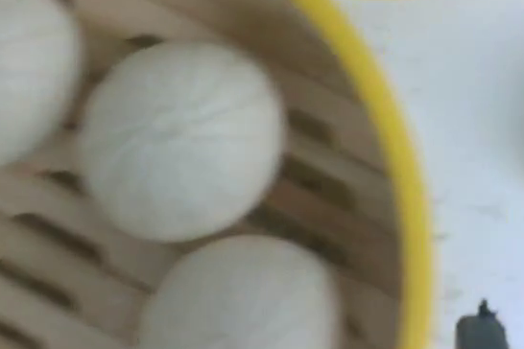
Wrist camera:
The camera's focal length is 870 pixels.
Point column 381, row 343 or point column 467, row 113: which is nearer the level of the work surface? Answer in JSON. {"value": "point column 467, row 113"}
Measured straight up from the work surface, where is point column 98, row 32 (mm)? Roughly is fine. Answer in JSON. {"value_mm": 28}
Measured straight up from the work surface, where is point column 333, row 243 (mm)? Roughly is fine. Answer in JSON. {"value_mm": 28}
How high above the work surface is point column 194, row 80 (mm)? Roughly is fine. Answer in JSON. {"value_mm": 58}
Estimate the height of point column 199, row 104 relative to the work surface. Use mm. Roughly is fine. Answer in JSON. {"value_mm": 61}
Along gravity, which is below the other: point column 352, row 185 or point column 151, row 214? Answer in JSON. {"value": "point column 352, row 185"}
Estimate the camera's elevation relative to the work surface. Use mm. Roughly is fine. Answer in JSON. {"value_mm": 264}
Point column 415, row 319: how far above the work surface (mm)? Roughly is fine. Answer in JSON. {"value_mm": 66}
